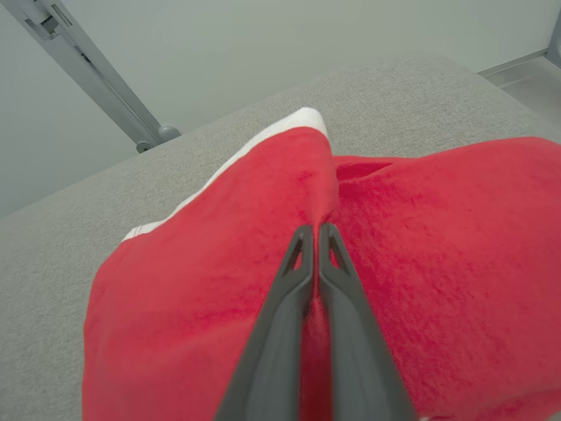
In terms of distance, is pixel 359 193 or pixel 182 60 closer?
pixel 359 193

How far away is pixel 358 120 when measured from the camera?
0.892ft

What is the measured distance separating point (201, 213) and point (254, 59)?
521 mm

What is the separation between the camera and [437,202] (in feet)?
0.532

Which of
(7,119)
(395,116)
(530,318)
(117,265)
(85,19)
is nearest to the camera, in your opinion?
(530,318)

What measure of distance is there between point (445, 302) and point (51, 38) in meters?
0.687

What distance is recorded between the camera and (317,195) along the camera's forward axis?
12.1 centimetres

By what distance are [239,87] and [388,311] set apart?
59.2 centimetres

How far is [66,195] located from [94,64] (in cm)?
31.4

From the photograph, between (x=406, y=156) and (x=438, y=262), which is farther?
(x=406, y=156)

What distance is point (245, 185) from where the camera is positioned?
0.468 feet

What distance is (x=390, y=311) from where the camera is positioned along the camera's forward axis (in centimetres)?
13.5

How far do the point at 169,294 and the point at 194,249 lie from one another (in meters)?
0.023

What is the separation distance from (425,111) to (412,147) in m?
0.052

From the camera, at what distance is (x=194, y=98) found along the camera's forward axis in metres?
0.625

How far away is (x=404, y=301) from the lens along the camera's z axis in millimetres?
135

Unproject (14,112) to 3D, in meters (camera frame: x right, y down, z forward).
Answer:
(-0.514, -0.189, 0.577)

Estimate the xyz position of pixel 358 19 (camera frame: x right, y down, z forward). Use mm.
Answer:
(153, -377, 549)

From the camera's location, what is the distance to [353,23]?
0.553 meters

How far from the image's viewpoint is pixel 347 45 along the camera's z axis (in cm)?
58.5

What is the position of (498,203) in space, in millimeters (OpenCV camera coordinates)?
(119, -4, 148)

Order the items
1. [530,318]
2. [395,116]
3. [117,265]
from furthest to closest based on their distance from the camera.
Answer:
1. [395,116]
2. [117,265]
3. [530,318]

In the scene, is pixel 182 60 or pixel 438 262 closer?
pixel 438 262
